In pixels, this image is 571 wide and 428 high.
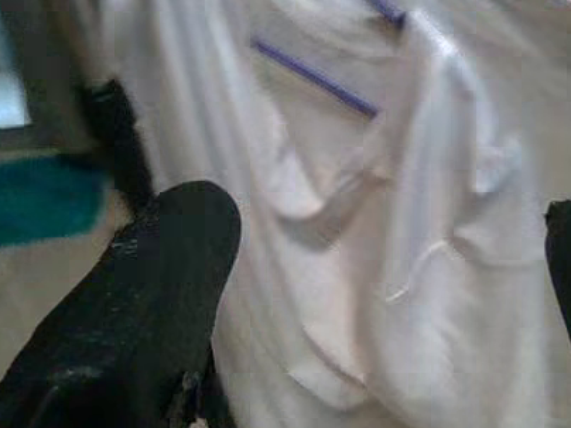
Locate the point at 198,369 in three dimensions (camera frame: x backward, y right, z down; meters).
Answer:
(-0.087, -0.012, 0.022)

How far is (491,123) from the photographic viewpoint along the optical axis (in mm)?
253

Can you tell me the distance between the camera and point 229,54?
1.134 feet

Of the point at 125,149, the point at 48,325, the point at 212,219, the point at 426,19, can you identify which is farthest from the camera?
the point at 125,149

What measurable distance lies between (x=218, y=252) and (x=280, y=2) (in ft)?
0.812

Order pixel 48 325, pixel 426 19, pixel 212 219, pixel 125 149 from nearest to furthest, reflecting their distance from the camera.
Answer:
pixel 48 325 → pixel 212 219 → pixel 426 19 → pixel 125 149

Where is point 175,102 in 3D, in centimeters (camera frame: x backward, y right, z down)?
(-37.4, -7.0, -7.2)

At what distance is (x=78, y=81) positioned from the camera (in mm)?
333

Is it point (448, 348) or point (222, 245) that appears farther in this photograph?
point (448, 348)

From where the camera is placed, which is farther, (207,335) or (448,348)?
(448,348)

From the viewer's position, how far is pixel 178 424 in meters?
0.079

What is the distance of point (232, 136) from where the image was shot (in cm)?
36.8

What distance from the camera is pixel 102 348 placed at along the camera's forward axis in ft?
0.213

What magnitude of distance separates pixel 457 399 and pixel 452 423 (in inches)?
0.77

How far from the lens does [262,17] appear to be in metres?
0.323

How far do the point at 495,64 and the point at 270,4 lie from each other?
12.7cm

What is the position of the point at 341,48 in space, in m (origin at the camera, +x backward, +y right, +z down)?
(-0.299, 0.029, -0.087)

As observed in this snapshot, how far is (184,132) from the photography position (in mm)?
381

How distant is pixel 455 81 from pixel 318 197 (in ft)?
0.433

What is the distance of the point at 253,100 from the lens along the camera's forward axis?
13.86 inches

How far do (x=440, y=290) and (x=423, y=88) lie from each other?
11.8 centimetres

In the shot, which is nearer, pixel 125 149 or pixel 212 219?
pixel 212 219

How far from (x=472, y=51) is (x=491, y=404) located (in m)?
0.205
